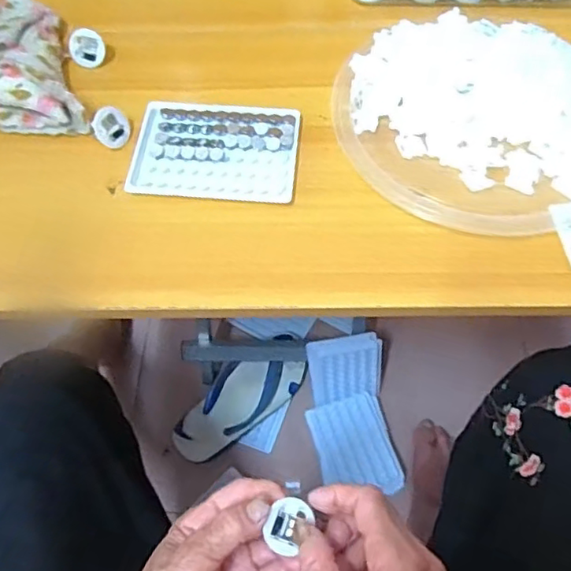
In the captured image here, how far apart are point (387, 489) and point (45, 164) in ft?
1.899

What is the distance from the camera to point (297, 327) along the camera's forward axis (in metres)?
0.929

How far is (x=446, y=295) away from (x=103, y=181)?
0.276 metres

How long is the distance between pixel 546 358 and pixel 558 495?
0.338 ft

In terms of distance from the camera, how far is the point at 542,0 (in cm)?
53.6

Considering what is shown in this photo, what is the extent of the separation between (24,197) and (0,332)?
0.482 meters

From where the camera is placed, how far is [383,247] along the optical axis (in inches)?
16.80

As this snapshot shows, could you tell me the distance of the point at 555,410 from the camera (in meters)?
0.414

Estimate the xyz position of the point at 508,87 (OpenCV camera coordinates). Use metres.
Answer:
(0.179, -0.159, 0.466)

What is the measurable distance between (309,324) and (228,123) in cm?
51.0

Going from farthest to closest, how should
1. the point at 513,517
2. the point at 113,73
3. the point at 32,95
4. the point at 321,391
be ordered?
the point at 321,391
the point at 113,73
the point at 32,95
the point at 513,517

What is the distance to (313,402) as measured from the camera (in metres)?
0.856

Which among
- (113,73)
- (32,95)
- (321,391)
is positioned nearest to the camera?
(32,95)

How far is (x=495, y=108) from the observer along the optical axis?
0.466 m

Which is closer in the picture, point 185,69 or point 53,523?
point 53,523

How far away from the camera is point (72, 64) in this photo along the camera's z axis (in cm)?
50.7

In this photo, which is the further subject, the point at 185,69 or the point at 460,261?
the point at 185,69

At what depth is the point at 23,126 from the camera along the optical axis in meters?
0.469

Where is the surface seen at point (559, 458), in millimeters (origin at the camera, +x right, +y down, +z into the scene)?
(186, 117, 406)

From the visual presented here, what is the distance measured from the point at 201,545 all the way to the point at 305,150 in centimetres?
29.2

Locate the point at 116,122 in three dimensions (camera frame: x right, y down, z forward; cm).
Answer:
(-13.6, -13.2, 46.3)

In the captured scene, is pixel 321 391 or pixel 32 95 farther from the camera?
pixel 321 391

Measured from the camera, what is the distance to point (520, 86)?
18.31 inches
